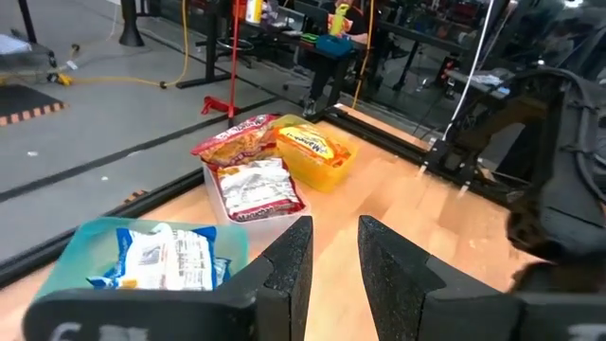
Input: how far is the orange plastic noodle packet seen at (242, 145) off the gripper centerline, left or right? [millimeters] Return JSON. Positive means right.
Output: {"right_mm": -108}
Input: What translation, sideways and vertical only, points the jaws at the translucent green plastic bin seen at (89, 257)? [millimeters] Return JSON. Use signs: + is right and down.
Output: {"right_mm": -262, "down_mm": 156}
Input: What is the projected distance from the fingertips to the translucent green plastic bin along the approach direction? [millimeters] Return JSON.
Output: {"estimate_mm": 199}
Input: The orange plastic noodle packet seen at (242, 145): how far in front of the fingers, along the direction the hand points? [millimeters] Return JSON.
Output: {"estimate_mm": 359}
